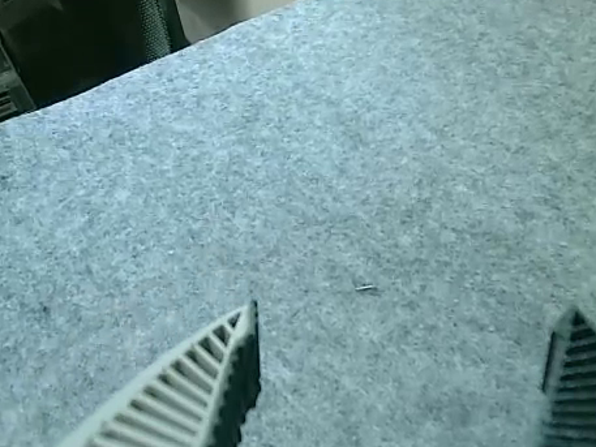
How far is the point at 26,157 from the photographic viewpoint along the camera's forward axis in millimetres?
384

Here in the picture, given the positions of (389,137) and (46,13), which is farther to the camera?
(46,13)

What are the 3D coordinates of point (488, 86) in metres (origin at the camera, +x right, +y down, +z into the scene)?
(0.123, -0.088, 0.375)

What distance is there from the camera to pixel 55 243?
33.5 centimetres

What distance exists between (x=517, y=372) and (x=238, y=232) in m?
0.158

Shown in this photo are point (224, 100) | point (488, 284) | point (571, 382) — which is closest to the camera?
point (571, 382)

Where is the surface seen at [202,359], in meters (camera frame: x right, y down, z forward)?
(-0.017, 0.024, 0.105)

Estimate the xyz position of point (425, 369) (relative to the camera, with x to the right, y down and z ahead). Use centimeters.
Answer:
(5.6, 6.4, 25.9)

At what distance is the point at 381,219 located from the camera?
0.316 meters

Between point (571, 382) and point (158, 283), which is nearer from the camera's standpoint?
point (571, 382)

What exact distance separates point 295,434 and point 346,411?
23 millimetres

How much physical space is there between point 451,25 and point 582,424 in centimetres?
38.4

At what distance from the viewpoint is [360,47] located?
420 millimetres

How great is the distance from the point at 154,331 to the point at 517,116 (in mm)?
243

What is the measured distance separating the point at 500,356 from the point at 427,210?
9.0 centimetres

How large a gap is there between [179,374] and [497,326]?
0.661 ft

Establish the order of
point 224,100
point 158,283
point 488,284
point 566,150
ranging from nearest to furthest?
point 488,284, point 158,283, point 566,150, point 224,100

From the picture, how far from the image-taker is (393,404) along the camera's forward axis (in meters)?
0.251

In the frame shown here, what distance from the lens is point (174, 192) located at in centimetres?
35.0

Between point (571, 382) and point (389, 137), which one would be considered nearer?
point (571, 382)

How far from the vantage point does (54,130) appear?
0.399 m

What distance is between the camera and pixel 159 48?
1230 millimetres

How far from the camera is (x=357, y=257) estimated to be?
30.2cm
